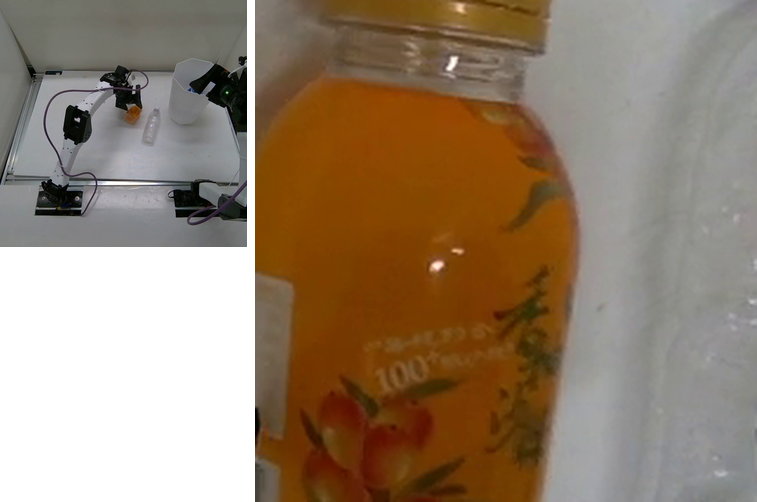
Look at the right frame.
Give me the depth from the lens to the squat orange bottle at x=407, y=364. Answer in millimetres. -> 145 millimetres
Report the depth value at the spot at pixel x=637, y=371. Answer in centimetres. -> 26.6 centimetres
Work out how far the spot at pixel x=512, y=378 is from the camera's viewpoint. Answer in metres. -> 0.154 metres
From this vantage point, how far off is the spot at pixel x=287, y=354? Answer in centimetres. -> 14.7 centimetres
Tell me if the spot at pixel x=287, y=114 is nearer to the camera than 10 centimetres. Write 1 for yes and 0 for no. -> 0
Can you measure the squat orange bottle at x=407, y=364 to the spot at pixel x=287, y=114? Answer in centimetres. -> 4.8 centimetres
